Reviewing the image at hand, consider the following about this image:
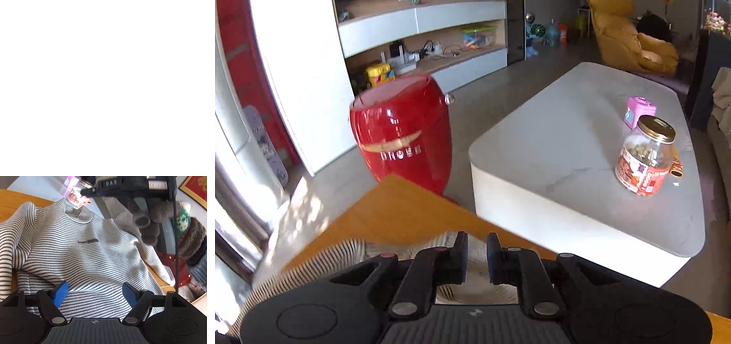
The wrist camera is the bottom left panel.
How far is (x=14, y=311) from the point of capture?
5.6cm

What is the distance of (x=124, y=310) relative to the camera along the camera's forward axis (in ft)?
0.605

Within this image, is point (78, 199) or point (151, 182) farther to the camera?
point (78, 199)

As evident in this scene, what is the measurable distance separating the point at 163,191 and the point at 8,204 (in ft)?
0.949

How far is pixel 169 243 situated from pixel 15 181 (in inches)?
29.16

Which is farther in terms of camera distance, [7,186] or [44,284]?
[7,186]

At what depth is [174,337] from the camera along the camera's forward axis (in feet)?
0.152

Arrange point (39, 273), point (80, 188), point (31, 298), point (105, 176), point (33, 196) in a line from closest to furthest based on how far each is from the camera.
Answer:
1. point (31, 298)
2. point (39, 273)
3. point (33, 196)
4. point (80, 188)
5. point (105, 176)

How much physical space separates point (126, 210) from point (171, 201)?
1.192 m

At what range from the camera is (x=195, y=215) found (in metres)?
1.326

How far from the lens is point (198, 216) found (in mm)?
1293

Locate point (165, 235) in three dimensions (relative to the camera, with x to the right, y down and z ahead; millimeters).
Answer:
(105, -41, 190)

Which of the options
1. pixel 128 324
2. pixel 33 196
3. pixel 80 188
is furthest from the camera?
pixel 80 188

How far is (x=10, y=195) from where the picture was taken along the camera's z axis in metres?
0.202

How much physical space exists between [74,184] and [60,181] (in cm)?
16.0

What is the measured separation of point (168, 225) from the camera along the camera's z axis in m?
0.181

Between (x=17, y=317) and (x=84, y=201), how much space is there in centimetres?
65.8

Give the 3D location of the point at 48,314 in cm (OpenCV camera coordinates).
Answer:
(-3.2, 3.3, 6.4)

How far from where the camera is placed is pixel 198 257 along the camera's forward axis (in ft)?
0.614

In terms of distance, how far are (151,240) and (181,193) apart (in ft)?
6.722

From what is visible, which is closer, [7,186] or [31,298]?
[31,298]

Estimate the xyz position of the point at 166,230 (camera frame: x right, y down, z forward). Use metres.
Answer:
(0.107, -0.048, 0.186)

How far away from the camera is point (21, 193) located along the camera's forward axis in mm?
230
